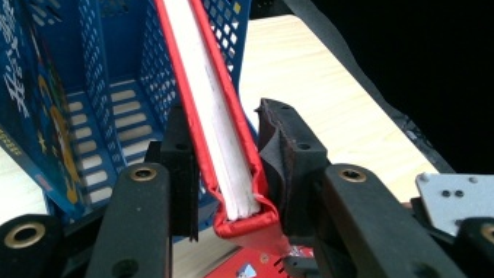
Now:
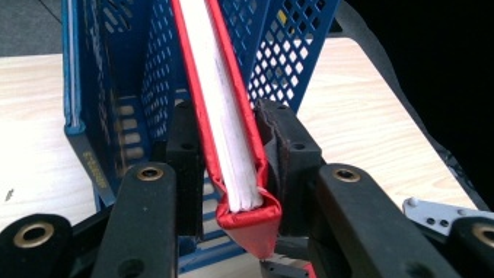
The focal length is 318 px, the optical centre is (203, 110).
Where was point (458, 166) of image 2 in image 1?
[416, 129]
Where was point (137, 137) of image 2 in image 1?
[88, 131]
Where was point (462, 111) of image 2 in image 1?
[411, 76]
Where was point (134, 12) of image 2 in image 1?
[61, 1]
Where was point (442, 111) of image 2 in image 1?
[394, 79]
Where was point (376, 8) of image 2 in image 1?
out of view
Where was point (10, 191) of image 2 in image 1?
out of view
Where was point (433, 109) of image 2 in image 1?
[386, 78]
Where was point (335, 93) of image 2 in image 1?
[283, 67]
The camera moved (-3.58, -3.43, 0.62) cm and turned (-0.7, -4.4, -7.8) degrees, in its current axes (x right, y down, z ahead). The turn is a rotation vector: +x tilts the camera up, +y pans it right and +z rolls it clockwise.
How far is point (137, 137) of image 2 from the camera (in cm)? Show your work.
Match in image 1: (88, 131)
Lens distortion: small
With the camera's turn undone = (88, 131) rotated by (0.7, 4.4, 7.8) degrees = (113, 113)
Parallax in x = 113 − 137 = -24 px
Pixels from centre = 113 − 203 = -90 px
Depth = (focal length × move right − pixels from centre × move ahead) / parallax = (318 × (-3.58) − (-90) × 0.62) / (-24) = (-1138.44 − (-55.8)) / (-24) = -1082.64 / (-24) = 45.1 cm
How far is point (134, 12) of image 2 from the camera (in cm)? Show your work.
Match in image 1: (61, 1)
Lens distortion: small
With the camera's turn undone = (61, 1) rotated by (0.7, 4.4, 7.8) degrees = (104, -16)
Parallax in x = 104 − 134 = -30 px
Pixels from centre = 104 − 203 = -99 px
Depth = (focal length × move right − pixels from centre × move ahead) / parallax = (318 × (-3.58) − (-99) × 0.62) / (-30) = (-1138.44 − (-61.38)) / (-30) = -1077.06 / (-30) = 35.9 cm
